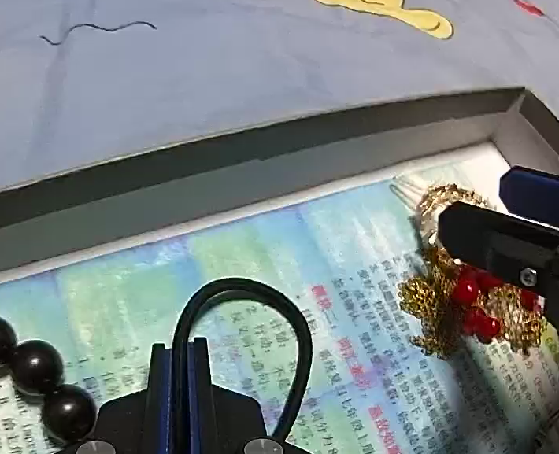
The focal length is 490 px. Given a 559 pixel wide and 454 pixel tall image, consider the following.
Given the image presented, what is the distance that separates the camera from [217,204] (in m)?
0.152

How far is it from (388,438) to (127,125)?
0.468 ft

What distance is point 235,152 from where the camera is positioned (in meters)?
0.142

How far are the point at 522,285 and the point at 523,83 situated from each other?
8.52 inches

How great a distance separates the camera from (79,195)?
0.123 metres

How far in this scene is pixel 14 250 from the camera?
0.396 feet

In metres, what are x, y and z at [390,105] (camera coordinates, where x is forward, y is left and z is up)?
(0.163, -0.040, 0.042)

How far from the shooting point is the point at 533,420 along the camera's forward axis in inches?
5.52

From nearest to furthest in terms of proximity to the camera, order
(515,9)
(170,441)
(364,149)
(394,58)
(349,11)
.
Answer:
(170,441)
(364,149)
(394,58)
(349,11)
(515,9)

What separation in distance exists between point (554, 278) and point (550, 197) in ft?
0.214

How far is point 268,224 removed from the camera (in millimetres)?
161

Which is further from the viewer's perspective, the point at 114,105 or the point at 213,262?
the point at 114,105

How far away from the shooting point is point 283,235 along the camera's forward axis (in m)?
0.160

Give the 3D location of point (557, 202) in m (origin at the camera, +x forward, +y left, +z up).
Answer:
(0.159, -0.104, 0.009)

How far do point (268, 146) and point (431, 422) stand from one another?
97 mm

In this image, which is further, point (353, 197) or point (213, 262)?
point (353, 197)

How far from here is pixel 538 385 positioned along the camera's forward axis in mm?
148

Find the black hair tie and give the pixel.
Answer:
(246, 326)
